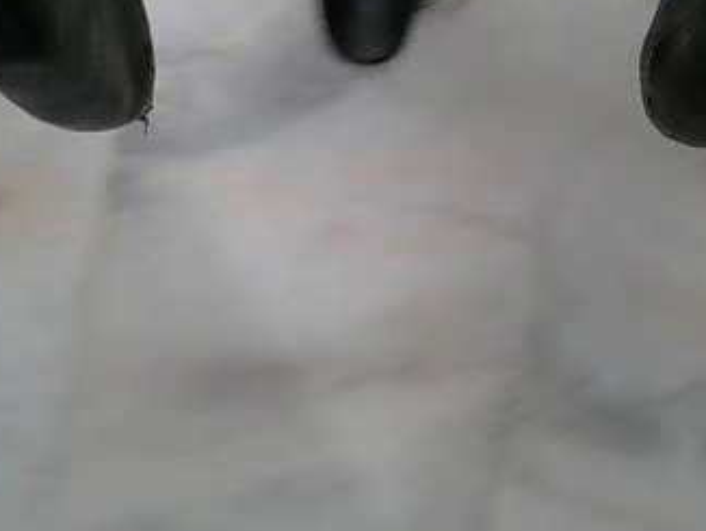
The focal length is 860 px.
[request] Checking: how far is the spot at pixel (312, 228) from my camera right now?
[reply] 62.5 cm.
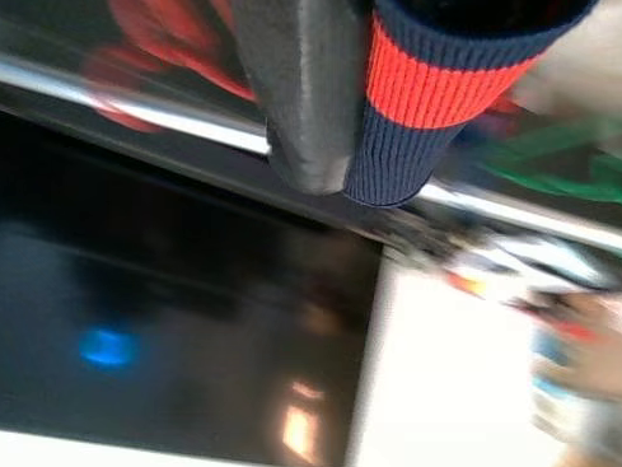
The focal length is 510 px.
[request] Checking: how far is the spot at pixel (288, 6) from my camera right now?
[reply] 7.5 cm.
